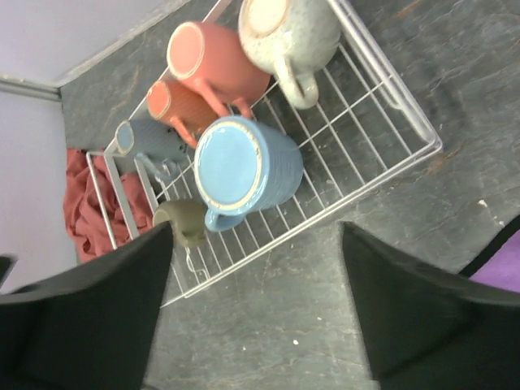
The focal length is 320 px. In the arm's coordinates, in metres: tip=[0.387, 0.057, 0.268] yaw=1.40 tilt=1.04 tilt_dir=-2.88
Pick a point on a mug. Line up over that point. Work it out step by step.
Mug: pixel (248, 166)
Spot straight below the gripper: (387, 212)
Error right in the picture ~ -0.098 m
Error up in the picture ~ 0.047 m
Picture right, in the arm's axes = (cos(yaw), sin(yaw)) = (cos(1.40), sin(1.40)) = (0.170, 0.985)
Picture up, in the arm's axes = (-sin(yaw), cos(yaw)) = (-0.985, 0.170)
Move = error right * picture right + error up * picture up = -0.098 * (0.170, 0.985) + 0.047 * (-0.985, 0.170) = (-0.063, -0.089) m
Goal = tip + move = (0.387, 0.057) + (-0.063, -0.089) = (0.324, -0.032) m
Distance to move = sqrt((-0.063)**2 + (-0.089)**2) = 0.109 m
Lined up to begin with (within 0.02 m)? 0.109 >= 0.02, so no
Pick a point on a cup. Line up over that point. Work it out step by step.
Cup: pixel (206, 58)
Spot straight below the gripper: (387, 212)
Error right in the picture ~ -0.138 m
Error up in the picture ~ 0.156 m
Picture right, in the arm's axes = (cos(yaw), sin(yaw)) = (cos(1.40), sin(1.40)) = (0.170, 0.985)
Picture up, in the arm's axes = (-sin(yaw), cos(yaw)) = (-0.985, 0.170)
Move = error right * picture right + error up * picture up = -0.138 * (0.170, 0.985) + 0.156 * (-0.985, 0.170) = (-0.177, -0.109) m
Goal = tip + move = (0.387, 0.057) + (-0.177, -0.109) = (0.210, -0.052) m
Distance to move = sqrt((-0.177)**2 + (-0.109)**2) = 0.208 m
Lined up to begin with (within 0.02 m)? 0.208 >= 0.02, so no
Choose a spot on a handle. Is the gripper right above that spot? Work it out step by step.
Handle: pixel (301, 88)
Spot straight below the gripper: (387, 212)
Error right in the picture ~ -0.068 m
Error up in the picture ~ 0.131 m
Picture right, in the arm's axes = (cos(yaw), sin(yaw)) = (cos(1.40), sin(1.40)) = (0.170, 0.985)
Picture up, in the arm's axes = (-sin(yaw), cos(yaw)) = (-0.985, 0.170)
Move = error right * picture right + error up * picture up = -0.068 * (0.170, 0.985) + 0.131 * (-0.985, 0.170) = (-0.141, -0.045) m
Goal = tip + move = (0.387, 0.057) + (-0.141, -0.045) = (0.246, 0.012) m
Distance to move = sqrt((-0.141)**2 + (-0.045)**2) = 0.148 m
Lined up (within 0.02 m)? 0.148 >= 0.02, so no
